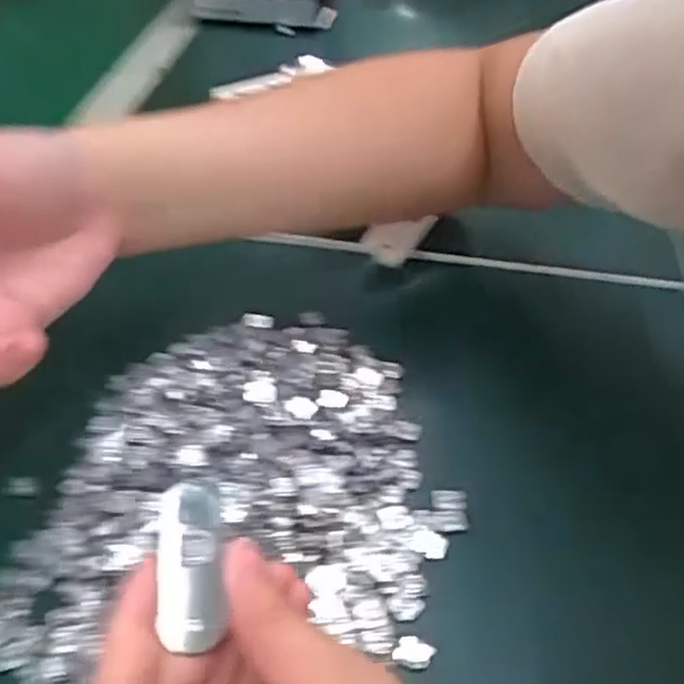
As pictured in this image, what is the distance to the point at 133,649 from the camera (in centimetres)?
17.8

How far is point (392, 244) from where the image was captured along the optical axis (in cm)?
43.7

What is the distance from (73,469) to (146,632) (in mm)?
154

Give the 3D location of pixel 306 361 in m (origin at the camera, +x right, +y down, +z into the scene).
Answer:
(-0.019, 0.010, 0.372)

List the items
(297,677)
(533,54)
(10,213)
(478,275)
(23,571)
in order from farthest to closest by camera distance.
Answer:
1. (478,275)
2. (533,54)
3. (23,571)
4. (10,213)
5. (297,677)

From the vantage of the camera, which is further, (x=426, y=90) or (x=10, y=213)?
(x=426, y=90)

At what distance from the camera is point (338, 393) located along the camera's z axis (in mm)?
357

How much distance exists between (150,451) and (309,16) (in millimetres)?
479

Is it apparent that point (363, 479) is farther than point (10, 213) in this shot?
Yes

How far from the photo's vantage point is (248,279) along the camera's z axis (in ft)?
1.404

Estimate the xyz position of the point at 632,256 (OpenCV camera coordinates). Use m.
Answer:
(0.174, -0.051, 0.433)

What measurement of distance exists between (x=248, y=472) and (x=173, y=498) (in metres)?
0.097

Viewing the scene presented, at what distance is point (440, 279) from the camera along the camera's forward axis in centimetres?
44.3

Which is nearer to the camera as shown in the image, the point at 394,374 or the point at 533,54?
the point at 533,54

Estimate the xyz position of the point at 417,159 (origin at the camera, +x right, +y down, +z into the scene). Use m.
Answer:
(0.037, -0.090, 0.351)

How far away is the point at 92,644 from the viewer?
10.58 inches

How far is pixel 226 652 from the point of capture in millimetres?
193

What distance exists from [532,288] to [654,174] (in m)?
0.150

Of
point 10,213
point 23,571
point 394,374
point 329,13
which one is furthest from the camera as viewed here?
point 329,13

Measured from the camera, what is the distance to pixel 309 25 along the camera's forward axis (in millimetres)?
659

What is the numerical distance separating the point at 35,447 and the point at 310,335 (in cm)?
15.0

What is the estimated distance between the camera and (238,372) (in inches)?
14.14

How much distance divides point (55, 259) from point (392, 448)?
0.171 m
